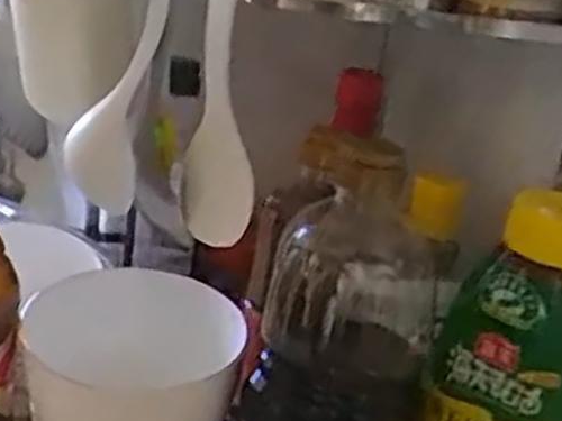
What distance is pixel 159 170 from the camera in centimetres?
57.4

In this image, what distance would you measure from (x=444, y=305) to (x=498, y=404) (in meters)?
0.07

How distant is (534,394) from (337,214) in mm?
138

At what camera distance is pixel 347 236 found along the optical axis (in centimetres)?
49.2

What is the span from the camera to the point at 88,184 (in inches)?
22.13

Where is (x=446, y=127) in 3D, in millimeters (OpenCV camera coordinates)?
(124, -64, 701)

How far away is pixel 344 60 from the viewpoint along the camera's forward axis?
0.71m

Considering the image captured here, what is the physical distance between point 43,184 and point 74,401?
0.61m

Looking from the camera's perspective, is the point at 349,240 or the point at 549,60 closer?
the point at 349,240

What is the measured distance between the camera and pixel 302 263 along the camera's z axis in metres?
0.51

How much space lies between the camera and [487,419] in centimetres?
51.0

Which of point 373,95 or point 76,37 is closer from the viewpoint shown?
point 76,37

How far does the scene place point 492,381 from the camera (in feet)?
1.66

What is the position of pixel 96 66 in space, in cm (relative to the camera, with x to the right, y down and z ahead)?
(-12.4, -9.7, 58.8)

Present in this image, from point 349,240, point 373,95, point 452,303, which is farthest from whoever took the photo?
point 373,95

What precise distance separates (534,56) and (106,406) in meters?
0.34

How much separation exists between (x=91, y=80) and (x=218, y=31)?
11.1 centimetres

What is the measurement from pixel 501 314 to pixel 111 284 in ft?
0.81

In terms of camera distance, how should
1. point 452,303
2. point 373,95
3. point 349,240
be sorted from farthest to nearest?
1. point 373,95
2. point 452,303
3. point 349,240

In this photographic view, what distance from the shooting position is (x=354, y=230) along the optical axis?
489 millimetres

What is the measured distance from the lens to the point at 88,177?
0.56m

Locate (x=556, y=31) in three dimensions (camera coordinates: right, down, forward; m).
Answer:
(0.145, -0.096, 0.498)

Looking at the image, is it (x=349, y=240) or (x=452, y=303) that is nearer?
(x=349, y=240)
